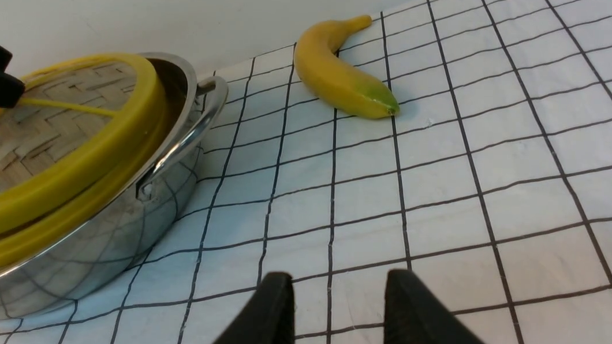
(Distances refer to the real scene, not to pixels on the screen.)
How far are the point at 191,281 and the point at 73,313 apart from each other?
0.304 feet

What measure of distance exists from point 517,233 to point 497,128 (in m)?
0.094

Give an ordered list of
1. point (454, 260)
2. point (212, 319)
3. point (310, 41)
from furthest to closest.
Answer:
point (310, 41), point (212, 319), point (454, 260)

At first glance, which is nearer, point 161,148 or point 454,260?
point 454,260

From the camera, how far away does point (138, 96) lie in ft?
1.279

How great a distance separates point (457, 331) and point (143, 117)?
0.325 m

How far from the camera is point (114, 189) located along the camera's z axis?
1.150ft

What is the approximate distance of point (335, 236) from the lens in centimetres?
33.9

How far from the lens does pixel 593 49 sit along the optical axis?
1.239 feet

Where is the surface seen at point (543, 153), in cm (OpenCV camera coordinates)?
(14.8, -1.2, 32.4)

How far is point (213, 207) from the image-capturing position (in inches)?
16.06

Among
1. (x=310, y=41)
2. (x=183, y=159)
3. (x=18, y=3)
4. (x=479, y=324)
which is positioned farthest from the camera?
(x=18, y=3)

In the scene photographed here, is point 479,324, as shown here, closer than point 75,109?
Yes

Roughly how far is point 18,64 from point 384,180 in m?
0.470

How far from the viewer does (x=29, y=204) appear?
1.029 ft

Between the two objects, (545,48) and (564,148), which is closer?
(564,148)

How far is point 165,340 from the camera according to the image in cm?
32.8

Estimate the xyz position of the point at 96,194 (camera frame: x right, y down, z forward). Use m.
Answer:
(-0.134, 0.015, 0.342)

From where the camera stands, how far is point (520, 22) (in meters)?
0.439

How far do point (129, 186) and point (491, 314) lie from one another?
0.226 m

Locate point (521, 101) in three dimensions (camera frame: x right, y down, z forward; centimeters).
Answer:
(15.1, -4.9, 36.6)

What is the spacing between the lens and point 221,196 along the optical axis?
415mm

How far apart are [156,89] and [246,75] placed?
170 mm
